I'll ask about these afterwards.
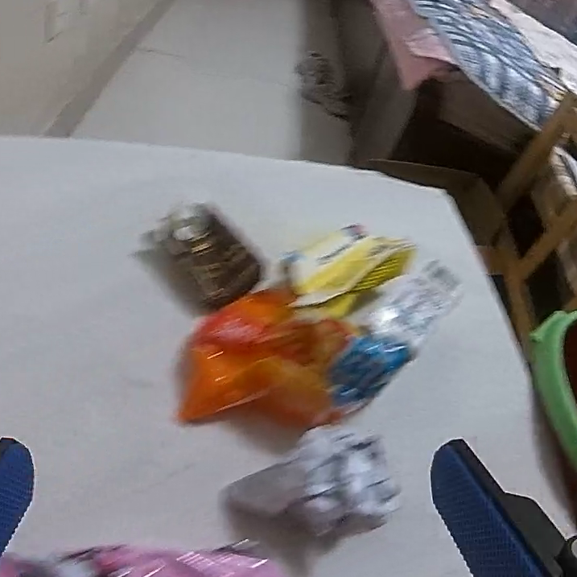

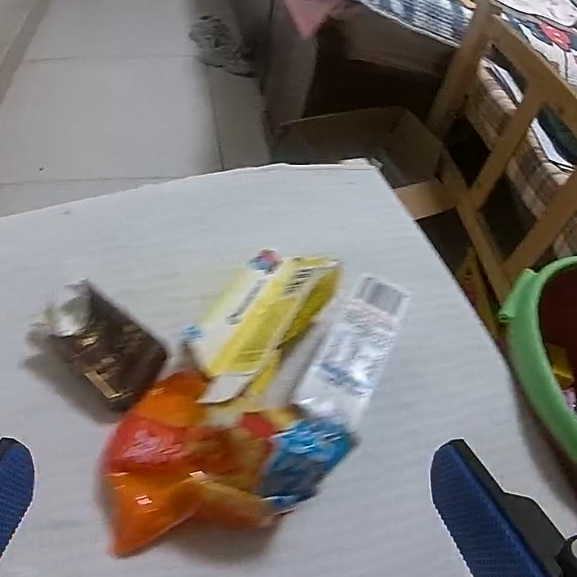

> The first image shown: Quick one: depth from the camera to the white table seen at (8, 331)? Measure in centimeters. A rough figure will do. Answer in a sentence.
The distance between the lens and the white table seen at (8, 331) is 30 cm.
